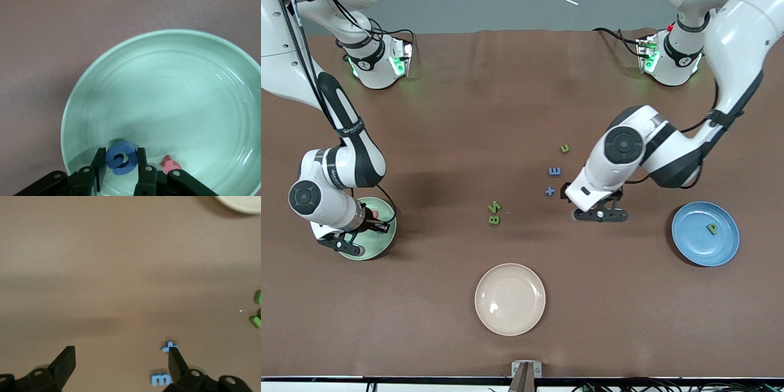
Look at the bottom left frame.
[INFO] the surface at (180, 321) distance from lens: 29.5 centimeters
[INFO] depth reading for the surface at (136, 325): 29.4 centimeters
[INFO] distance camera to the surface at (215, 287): 28.3 centimeters
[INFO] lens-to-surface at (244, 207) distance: 24.2 centimeters
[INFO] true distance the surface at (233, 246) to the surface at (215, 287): 7.5 centimeters
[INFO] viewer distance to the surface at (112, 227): 25.7 centimeters
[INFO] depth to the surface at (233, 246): 26.8 centimeters
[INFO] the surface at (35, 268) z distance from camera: 26.8 centimeters
